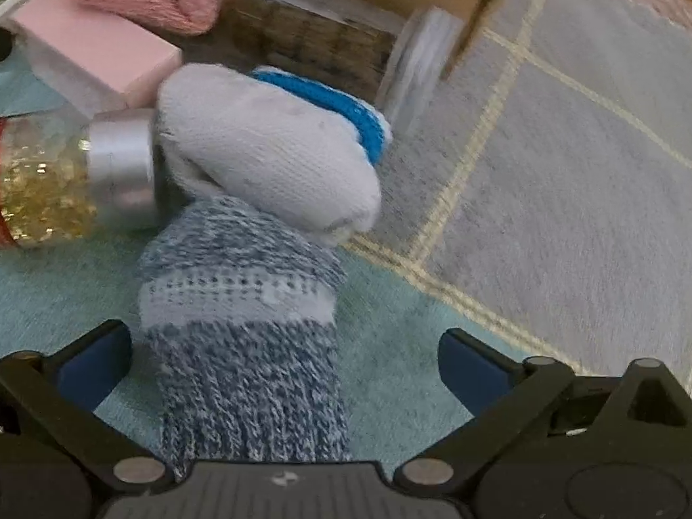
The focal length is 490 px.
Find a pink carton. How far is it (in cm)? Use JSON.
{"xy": [106, 62], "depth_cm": 15.2}
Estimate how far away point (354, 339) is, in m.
0.151
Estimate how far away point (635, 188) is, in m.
0.189
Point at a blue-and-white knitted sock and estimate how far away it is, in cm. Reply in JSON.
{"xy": [237, 293], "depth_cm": 11.1}
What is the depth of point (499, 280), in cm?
16.4
